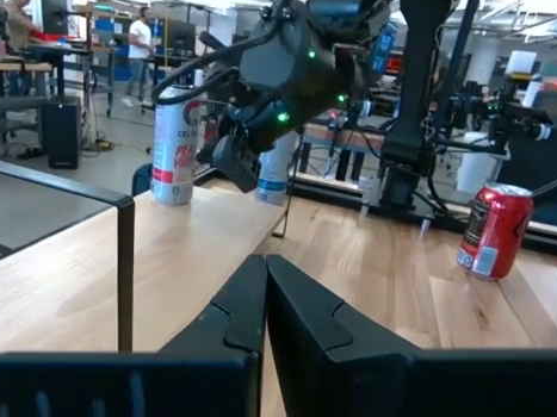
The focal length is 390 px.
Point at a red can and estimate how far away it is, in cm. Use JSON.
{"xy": [503, 203], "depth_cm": 48.7}
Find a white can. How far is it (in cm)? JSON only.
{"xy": [174, 147], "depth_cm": 50.2}
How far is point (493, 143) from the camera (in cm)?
175.6
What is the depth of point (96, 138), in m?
4.15
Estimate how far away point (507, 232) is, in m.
0.49
